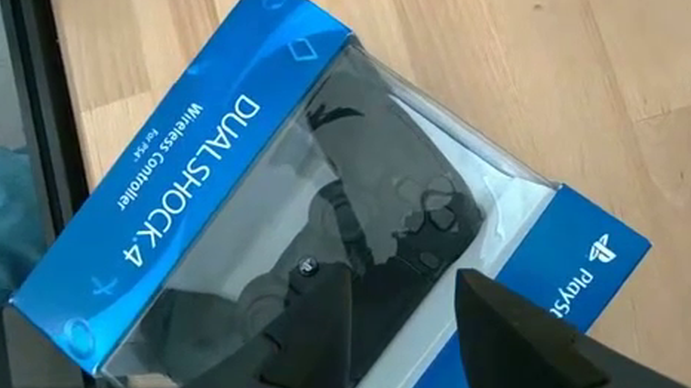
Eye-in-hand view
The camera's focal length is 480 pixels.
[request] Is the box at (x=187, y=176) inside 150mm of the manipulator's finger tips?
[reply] Yes
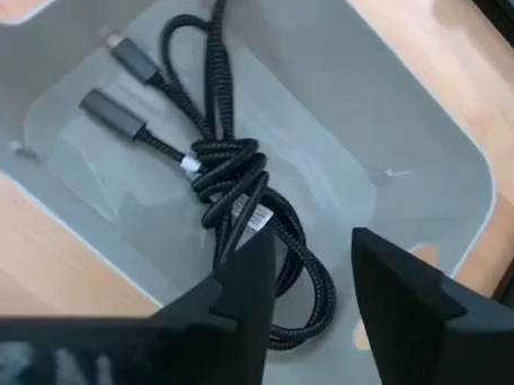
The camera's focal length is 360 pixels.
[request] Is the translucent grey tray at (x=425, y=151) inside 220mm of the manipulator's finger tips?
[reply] Yes
